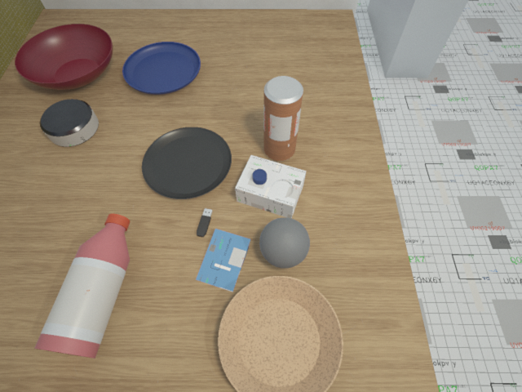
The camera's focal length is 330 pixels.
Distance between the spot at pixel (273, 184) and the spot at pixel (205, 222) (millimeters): 115
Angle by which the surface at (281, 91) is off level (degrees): 0
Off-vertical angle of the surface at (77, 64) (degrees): 90
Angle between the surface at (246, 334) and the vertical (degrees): 90
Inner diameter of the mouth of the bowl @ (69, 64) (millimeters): 172
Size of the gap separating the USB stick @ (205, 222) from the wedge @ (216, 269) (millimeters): 12
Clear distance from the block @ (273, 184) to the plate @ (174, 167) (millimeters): 30
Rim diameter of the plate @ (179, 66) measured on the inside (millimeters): 146
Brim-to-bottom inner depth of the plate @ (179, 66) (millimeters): 13
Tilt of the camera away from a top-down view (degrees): 31
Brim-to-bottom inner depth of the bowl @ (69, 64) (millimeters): 48
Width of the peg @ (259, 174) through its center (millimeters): 21
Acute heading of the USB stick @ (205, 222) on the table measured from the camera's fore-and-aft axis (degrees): 12
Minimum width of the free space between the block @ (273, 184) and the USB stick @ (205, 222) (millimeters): 40
